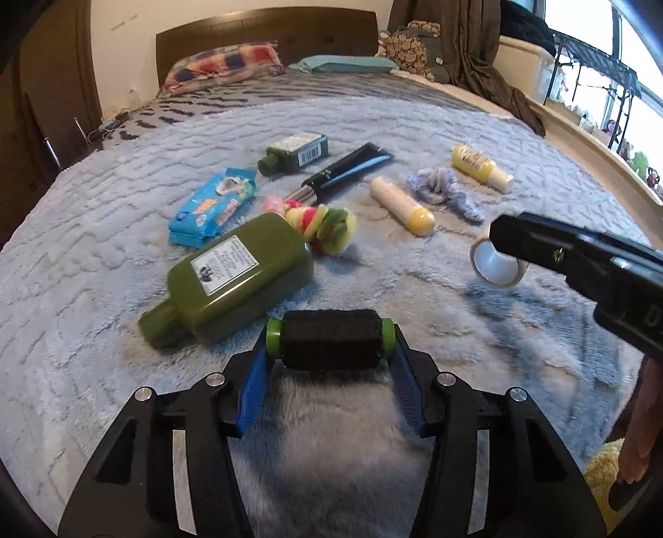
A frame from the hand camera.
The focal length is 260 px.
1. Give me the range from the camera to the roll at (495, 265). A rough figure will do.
0.11 metres
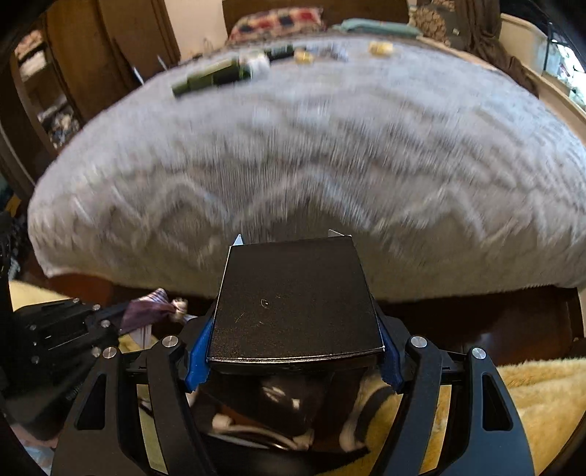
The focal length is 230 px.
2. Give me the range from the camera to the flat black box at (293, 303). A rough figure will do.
0.09 metres
